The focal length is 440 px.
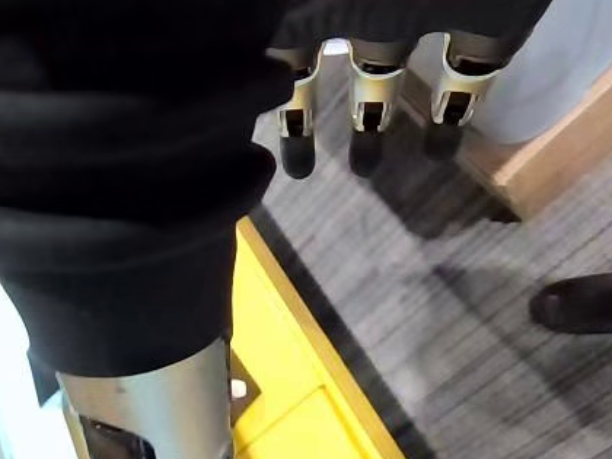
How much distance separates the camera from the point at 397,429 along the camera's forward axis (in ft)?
2.077

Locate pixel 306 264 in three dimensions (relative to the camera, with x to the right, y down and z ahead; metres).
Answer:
(0.002, 0.061, 0.766)

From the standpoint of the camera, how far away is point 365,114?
0.601 ft

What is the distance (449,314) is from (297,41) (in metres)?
0.600

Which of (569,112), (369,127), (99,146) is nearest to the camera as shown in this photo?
(99,146)

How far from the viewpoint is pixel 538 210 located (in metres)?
0.571

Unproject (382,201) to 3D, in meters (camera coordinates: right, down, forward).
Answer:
(0.122, -0.043, 0.705)

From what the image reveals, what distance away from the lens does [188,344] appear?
60 mm

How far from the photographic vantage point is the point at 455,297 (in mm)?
620

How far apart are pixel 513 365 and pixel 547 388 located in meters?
0.046

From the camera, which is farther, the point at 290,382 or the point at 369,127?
the point at 290,382

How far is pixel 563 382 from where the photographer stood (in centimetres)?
53.5

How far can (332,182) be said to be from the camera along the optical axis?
76.3 centimetres

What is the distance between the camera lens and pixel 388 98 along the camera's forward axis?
173 mm

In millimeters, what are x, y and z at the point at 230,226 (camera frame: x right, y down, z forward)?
(-10, 0, 62)

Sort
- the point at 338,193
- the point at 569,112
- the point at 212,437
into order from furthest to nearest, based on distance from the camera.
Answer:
the point at 338,193 > the point at 569,112 > the point at 212,437

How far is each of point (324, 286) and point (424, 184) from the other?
229 millimetres

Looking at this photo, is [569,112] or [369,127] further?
[569,112]

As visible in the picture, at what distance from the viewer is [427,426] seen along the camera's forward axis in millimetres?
610

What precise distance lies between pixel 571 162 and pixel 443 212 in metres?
0.180

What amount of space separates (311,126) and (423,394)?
0.560 m

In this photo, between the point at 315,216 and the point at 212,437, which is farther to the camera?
the point at 315,216

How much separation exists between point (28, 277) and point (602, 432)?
0.637 metres
